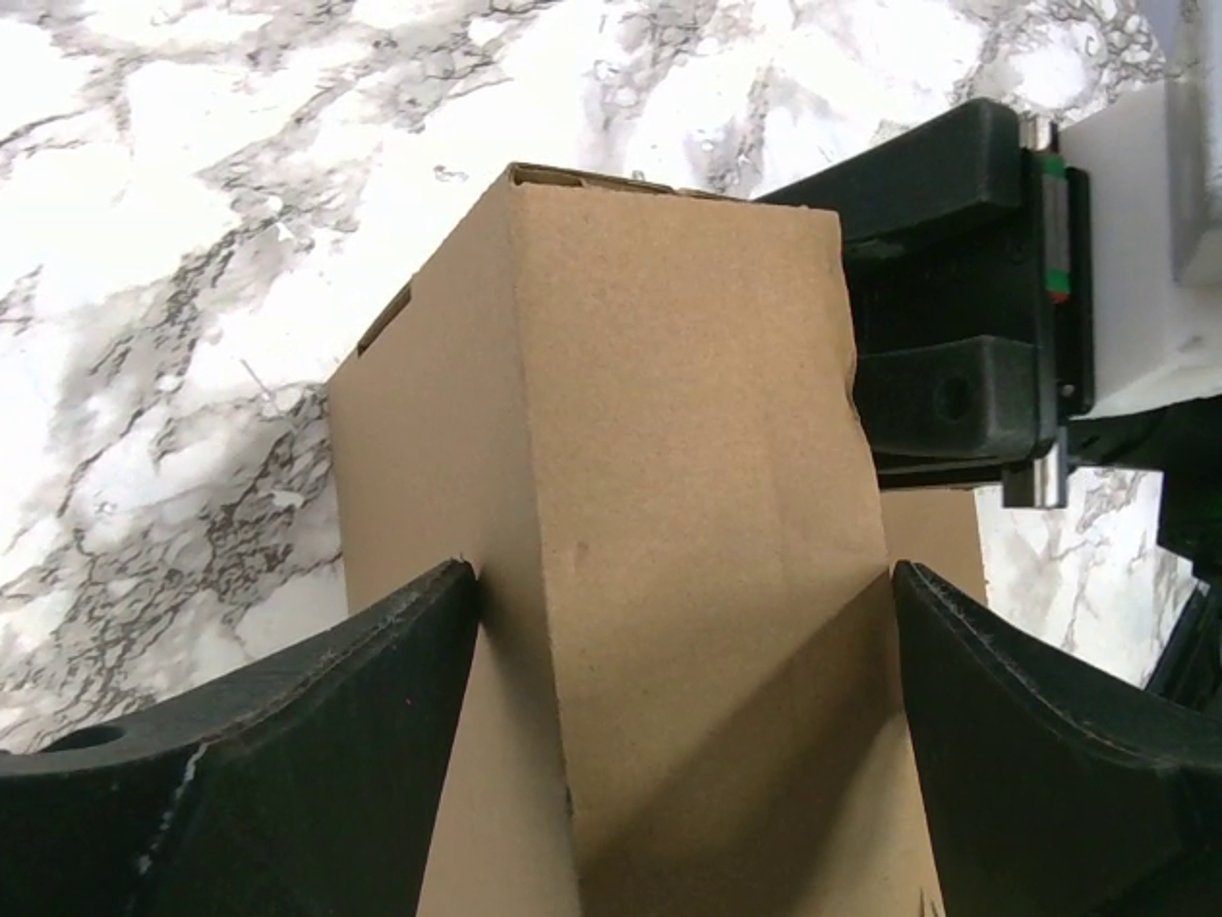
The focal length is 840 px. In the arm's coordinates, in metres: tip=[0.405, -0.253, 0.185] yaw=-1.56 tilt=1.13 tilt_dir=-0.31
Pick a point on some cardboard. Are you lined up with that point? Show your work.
Cardboard: at (598, 436)
Spot straight below the gripper: (682, 580)
Gap right in the picture ≈ -0.026 m
Gap up in the picture ≈ 0.020 m
Picture right, in the arm's axes = (cos(yaw), sin(yaw)) = (cos(-1.56), sin(-1.56)) = (0.011, -1.000)
Picture up, in the arm's axes = (-sin(yaw), cos(yaw)) = (1.000, 0.011)
Move = gap right × picture right + gap up × picture up = -0.026 × (0.011, -1.000) + 0.020 × (1.000, 0.011) = (0.020, 0.026) m
Goal = tip + move = (0.405, -0.253) + (0.020, 0.026) = (0.425, -0.227) m
Distance to move = √(0.020² + 0.026²) = 0.033 m
Lined up (within 0.02 m)? 0.033 ≥ 0.02, so no
